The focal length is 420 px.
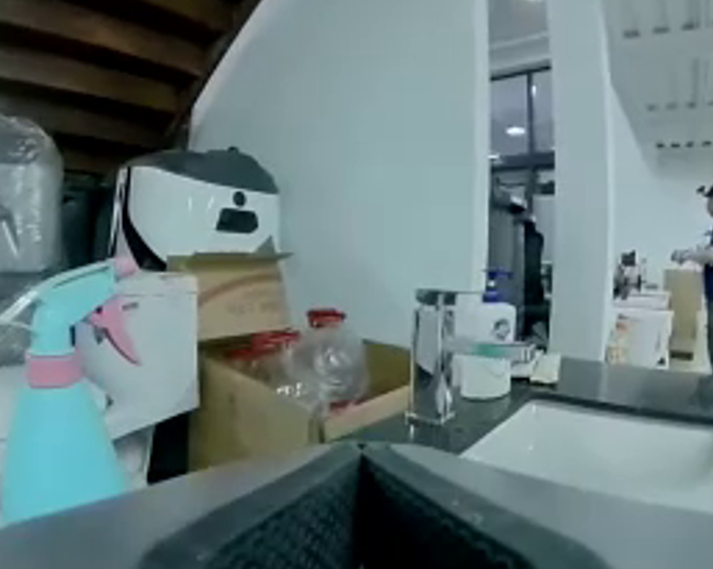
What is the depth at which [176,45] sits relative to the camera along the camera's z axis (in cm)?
170.5

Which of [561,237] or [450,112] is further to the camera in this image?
[561,237]

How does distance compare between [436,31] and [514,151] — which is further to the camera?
[514,151]

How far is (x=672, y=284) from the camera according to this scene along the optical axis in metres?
4.650

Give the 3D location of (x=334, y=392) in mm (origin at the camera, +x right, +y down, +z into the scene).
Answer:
(-64, 319, 1218)

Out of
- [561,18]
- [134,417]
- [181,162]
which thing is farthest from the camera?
[561,18]

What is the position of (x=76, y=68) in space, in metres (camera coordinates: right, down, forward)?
(-1.303, -0.982, 1.565)

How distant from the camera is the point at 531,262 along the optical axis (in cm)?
262.8

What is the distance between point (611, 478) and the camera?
1.838ft

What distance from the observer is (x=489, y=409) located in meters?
0.585

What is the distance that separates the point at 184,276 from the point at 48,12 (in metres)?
1.400

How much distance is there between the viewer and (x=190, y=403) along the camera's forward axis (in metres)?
0.967

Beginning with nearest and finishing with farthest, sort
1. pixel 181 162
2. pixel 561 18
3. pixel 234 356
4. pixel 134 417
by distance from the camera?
pixel 134 417 < pixel 234 356 < pixel 181 162 < pixel 561 18

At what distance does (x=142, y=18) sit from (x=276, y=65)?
659 mm

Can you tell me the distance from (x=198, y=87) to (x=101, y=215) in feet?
2.916

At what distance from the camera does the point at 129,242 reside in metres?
1.234

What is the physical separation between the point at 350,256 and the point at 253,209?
1.218 ft

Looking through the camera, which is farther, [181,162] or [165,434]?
[181,162]

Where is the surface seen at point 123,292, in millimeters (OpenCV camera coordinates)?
(-522, 25, 869)

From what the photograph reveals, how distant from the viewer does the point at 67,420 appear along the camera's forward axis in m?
0.194

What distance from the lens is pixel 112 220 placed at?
1310 mm

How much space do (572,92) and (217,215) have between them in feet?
5.298

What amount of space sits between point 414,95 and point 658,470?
1.168 m
